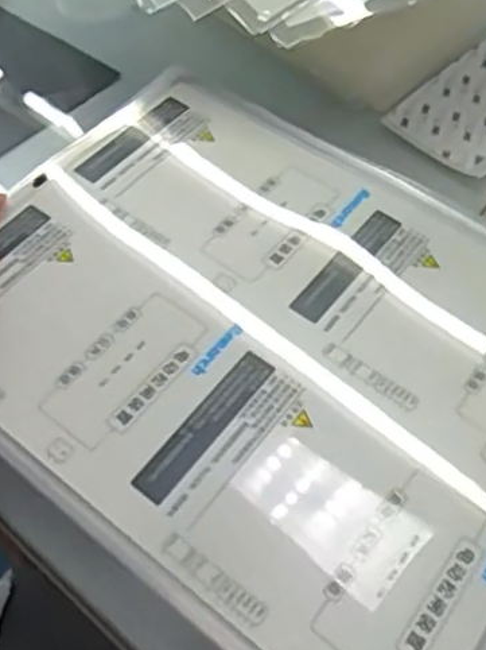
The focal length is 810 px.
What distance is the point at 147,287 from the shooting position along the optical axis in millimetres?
487

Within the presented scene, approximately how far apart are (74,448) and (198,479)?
0.224 ft

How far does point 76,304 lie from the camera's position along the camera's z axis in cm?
48.5

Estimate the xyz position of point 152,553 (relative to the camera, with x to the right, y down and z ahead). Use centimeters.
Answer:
(-4.3, 10.9, 40.6)

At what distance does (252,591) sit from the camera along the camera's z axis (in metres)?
0.397

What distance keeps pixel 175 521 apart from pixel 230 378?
8.3cm

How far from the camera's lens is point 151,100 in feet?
1.924

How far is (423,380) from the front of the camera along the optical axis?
45.1 centimetres

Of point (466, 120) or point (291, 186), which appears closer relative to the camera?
point (291, 186)

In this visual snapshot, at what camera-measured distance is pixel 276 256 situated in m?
0.505

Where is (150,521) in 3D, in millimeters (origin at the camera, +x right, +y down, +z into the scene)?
(-46, 96, 415)

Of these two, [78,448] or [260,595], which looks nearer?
[260,595]

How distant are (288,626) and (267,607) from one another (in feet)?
0.044

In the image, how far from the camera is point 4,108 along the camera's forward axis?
1.785m

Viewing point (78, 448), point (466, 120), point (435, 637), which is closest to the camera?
point (435, 637)

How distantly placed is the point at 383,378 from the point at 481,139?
32.1cm

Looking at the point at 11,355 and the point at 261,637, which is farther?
the point at 11,355

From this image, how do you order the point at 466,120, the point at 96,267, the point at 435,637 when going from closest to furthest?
1. the point at 435,637
2. the point at 96,267
3. the point at 466,120

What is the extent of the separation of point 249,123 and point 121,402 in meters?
0.230

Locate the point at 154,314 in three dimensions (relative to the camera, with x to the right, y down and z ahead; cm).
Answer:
(-5.2, -0.7, 48.1)

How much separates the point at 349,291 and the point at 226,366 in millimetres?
86

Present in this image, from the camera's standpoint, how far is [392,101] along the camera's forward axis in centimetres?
70.5

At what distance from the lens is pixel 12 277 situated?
50.3 cm
